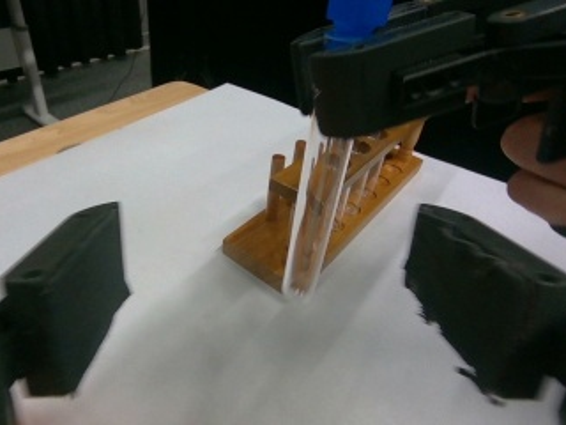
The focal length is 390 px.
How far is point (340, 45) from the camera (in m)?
0.100
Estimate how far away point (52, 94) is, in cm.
195.2
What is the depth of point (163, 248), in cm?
29.7
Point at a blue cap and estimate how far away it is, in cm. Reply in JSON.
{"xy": [358, 16], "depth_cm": 9.7}
